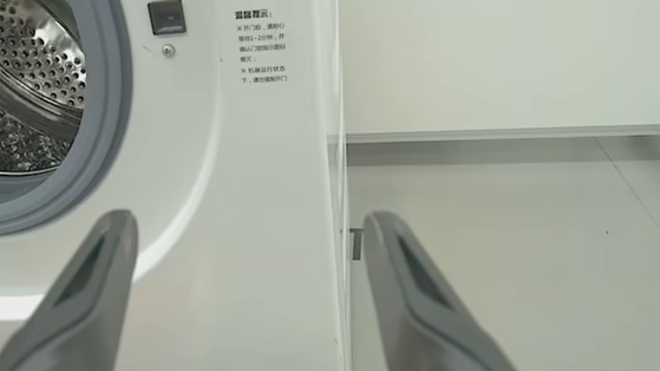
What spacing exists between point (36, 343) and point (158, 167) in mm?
320

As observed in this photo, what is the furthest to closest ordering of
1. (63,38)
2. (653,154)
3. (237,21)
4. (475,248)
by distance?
(653,154), (475,248), (63,38), (237,21)

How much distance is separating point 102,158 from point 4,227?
10.8 centimetres

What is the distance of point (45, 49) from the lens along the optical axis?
66.6cm

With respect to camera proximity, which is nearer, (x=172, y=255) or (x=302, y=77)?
(x=302, y=77)

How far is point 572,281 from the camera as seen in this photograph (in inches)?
30.64

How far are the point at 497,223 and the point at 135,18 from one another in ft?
2.235

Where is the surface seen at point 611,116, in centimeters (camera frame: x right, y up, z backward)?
(42.5, 10.6, -97.0)

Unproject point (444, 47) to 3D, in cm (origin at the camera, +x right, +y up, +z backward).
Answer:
(16.9, 20.8, -91.6)

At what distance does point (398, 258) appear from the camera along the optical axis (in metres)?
0.091

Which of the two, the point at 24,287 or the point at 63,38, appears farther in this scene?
the point at 63,38

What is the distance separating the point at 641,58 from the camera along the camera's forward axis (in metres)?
0.915

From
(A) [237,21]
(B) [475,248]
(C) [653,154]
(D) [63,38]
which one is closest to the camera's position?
(A) [237,21]

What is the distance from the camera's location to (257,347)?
0.441 metres

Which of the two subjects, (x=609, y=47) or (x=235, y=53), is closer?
(x=235, y=53)

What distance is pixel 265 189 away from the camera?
14.35 inches

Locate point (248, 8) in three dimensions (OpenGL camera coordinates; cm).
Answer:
(-4.3, 9.4, -30.4)

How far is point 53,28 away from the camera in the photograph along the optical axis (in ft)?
2.130

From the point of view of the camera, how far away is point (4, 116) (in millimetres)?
654

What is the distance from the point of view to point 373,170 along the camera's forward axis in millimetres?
1031

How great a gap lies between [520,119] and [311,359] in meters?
0.661

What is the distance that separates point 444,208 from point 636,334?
0.307m

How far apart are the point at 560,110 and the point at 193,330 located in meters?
0.739
